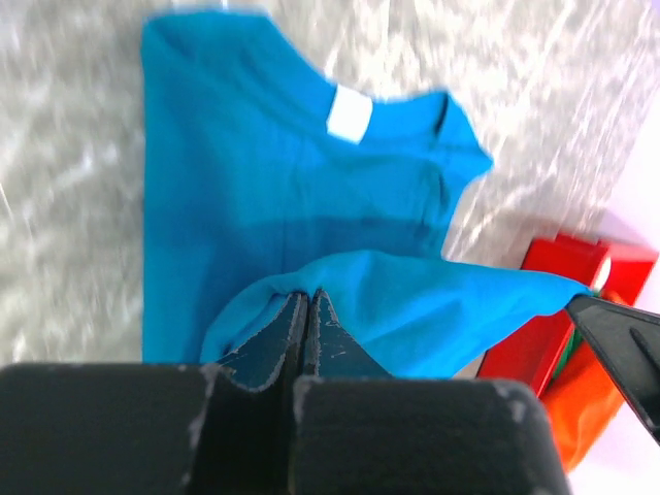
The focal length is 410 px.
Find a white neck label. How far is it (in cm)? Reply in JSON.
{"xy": [349, 118], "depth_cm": 22.5}
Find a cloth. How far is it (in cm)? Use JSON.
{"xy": [266, 206], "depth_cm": 21.4}
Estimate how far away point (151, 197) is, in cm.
17.7
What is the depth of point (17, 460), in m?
0.029
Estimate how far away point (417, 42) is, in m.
0.245
